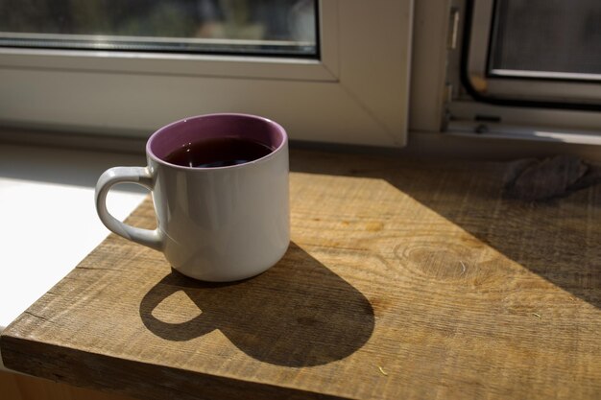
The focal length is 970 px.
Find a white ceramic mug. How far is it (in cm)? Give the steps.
Position in the image: (211, 200)
Opposite edges: (96, 189), (288, 208)
Span in the image = sqrt((288 - 96)^2 + (208 - 189)^2) = 193 px
Actual span ≈ 11.8 cm
Distance = focal length * actual span / span in the image = 970 * 11.8 / 193 = 59.3 cm
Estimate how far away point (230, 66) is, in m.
0.77
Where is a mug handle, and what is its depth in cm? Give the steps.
Position in the image: (113, 222)
Opposite edges: (112, 168), (140, 244)
Span in the image = sqrt((140 - 112)^2 + (244 - 168)^2) = 81 px
Actual span ≈ 5.0 cm
Distance = focal length * actual span / span in the image = 970 * 5.0 / 81 = 59.9 cm
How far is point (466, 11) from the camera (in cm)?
73.1
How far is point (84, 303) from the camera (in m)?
0.60
